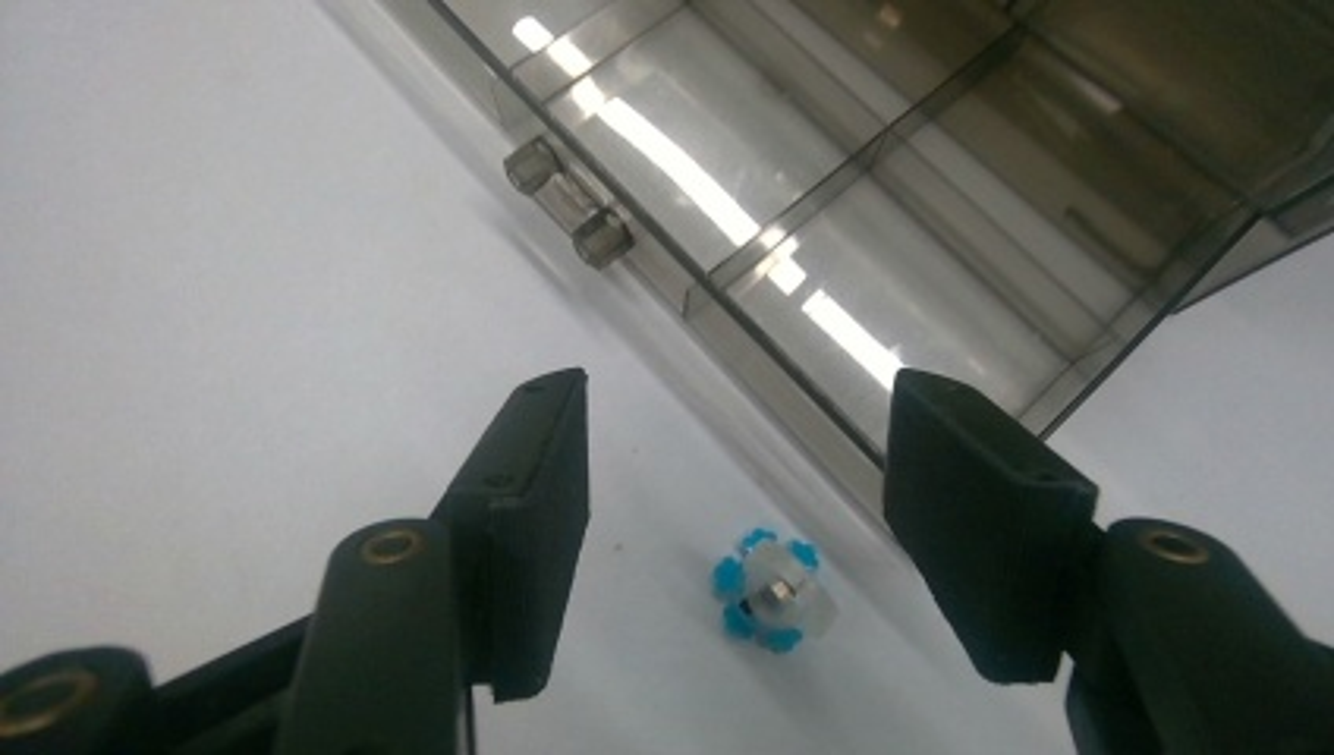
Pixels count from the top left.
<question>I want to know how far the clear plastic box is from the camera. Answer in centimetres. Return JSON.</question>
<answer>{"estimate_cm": 18.3}</answer>
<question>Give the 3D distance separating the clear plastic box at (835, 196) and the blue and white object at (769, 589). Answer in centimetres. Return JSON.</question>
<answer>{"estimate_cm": 10.5}</answer>
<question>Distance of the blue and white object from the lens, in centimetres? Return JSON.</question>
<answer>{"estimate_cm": 13.6}</answer>
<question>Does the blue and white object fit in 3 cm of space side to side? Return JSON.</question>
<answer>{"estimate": true}</answer>
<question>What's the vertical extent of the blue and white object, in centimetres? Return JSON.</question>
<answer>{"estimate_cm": 1.7}</answer>
